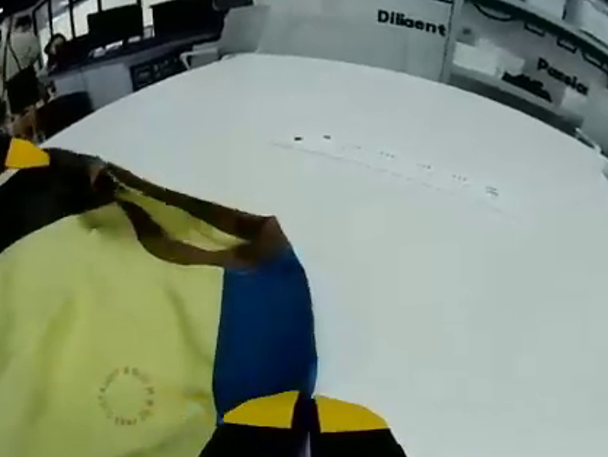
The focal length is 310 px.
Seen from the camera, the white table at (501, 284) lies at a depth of 0.188 m.
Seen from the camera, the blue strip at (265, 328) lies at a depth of 0.149 m.
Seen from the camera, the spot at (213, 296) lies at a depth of 0.168 m.
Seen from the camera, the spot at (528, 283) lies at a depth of 0.189 m.
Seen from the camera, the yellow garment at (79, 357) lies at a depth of 0.132 m.
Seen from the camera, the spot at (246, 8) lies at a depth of 1.688 m.
